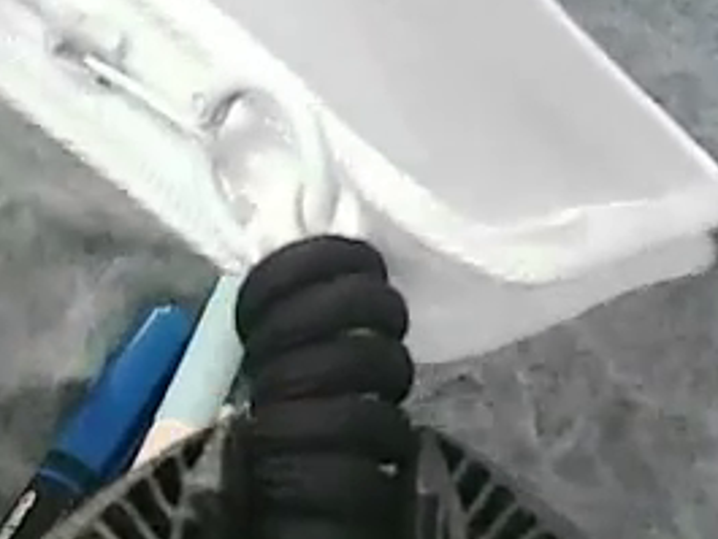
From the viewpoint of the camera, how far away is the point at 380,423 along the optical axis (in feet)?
0.423

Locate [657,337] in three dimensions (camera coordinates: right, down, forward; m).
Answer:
(0.079, 0.018, 0.322)

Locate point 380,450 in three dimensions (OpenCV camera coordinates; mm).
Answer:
(2, 19, 129)

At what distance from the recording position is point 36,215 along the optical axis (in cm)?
31.0

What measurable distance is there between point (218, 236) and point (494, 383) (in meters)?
0.159

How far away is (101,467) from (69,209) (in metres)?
0.073

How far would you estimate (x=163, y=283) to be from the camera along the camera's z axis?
1.000 ft

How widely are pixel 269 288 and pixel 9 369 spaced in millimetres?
166

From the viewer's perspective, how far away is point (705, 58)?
0.383 metres

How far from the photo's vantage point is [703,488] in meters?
0.299

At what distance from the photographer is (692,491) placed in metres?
0.298

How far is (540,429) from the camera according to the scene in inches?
11.88

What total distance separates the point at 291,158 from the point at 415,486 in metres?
0.052

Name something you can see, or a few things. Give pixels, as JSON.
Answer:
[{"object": "zipper ring", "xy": [247, 153]}, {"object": "black cord", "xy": [321, 369]}]

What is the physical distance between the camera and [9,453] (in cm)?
27.9
